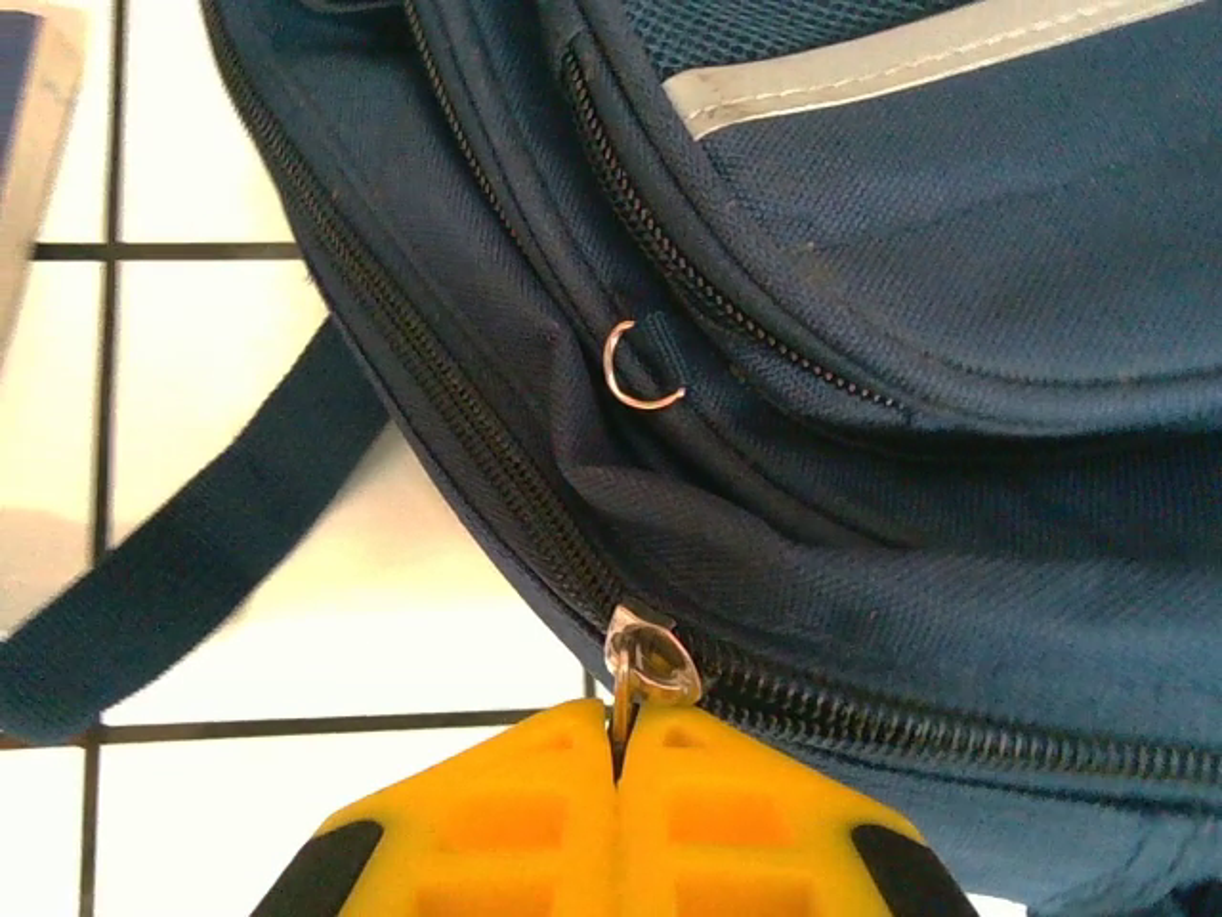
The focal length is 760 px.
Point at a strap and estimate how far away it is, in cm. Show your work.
Pixel: (159, 593)
Opposite edges: (156, 515), (240, 601)
Size in the image = sqrt((240 - 156)^2 + (601 - 515)^2) = 120 px
Actual size: about 2.4 cm
Distance from the camera = focal length * actual size / size in the image = 760 * 2.4 / 120 = 15.2 cm
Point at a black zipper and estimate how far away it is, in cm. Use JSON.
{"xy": [770, 702], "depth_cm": 9.8}
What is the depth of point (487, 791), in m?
0.07
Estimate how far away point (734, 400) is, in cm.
11.6
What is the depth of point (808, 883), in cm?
5.7
